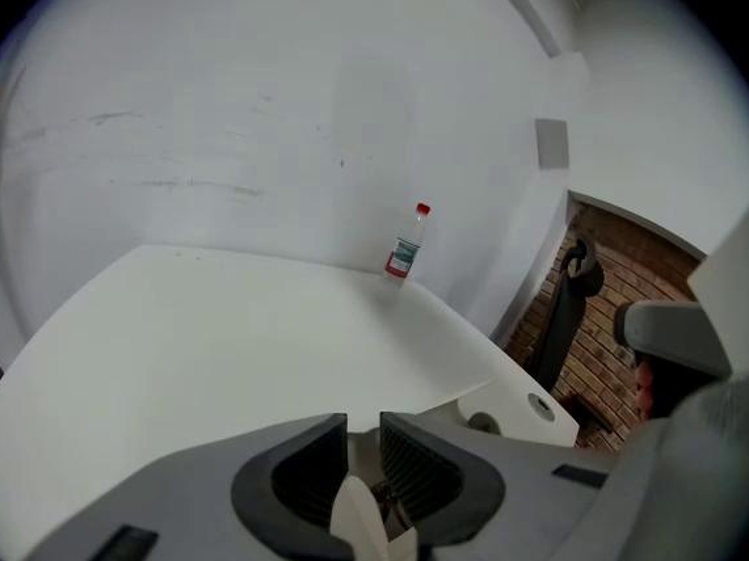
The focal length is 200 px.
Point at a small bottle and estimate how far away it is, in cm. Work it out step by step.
Location: (402, 260)
Edge pixels: (390, 281), (426, 205)
Span in the image = sqrt((426 - 390)^2 + (281 - 205)^2) = 84 px
True span: about 22.0 cm
Distance = focal length * true span / span in the image = 200 * 22.0 / 84 = 52.4 cm
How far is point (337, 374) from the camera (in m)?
0.223
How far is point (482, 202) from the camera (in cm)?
62.9
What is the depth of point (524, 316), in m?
0.918
